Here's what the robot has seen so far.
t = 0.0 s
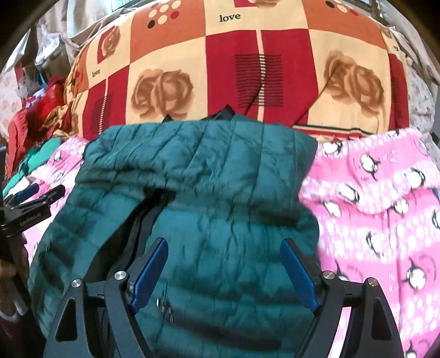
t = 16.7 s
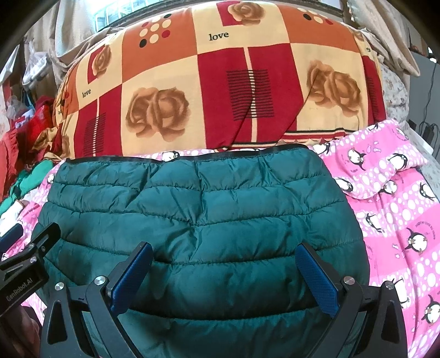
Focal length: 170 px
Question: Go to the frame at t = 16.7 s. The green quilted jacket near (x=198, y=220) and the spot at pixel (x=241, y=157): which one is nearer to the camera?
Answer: The green quilted jacket near (x=198, y=220)

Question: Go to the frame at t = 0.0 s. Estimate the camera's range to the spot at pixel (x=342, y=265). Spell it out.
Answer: One hundred sixty-nine millimetres

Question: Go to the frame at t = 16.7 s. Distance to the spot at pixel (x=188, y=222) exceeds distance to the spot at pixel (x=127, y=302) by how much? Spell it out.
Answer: Eighty-seven millimetres

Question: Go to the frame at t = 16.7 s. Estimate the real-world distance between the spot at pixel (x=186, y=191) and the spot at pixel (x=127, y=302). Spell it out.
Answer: One hundred twenty-four millimetres

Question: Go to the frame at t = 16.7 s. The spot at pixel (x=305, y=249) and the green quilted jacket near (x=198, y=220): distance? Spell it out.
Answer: Ninety-nine millimetres

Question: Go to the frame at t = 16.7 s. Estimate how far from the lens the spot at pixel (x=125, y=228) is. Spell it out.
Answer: One hundred thirty-one millimetres

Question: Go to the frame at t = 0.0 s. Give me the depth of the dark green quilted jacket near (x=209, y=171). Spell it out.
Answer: Two hundred twenty-one millimetres

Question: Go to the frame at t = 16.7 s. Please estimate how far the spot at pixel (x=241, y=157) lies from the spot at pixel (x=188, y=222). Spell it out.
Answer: One hundred five millimetres

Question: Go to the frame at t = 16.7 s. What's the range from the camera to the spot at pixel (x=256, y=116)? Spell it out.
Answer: Three hundred eighty-one millimetres

